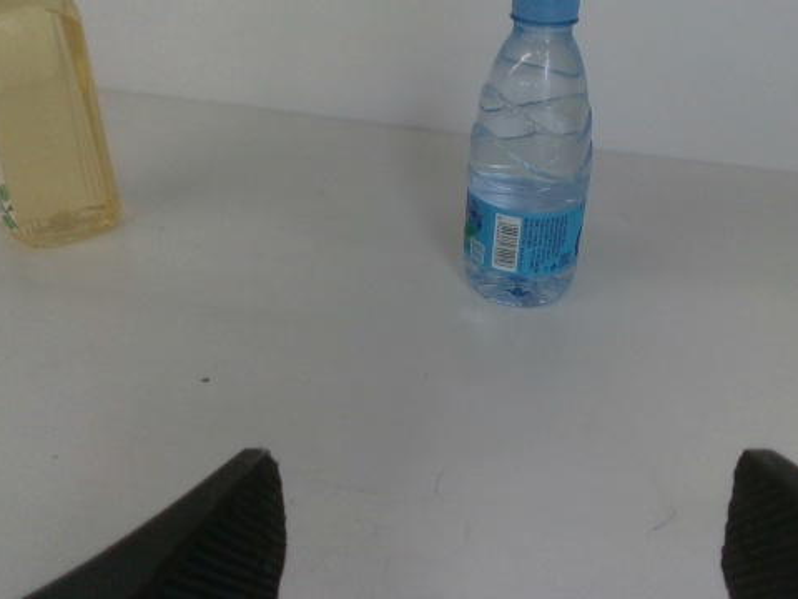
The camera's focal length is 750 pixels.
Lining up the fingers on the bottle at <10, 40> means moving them 23.6 cm left and 6.2 cm up.
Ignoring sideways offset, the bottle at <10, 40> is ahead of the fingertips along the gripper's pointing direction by 29.5 cm.
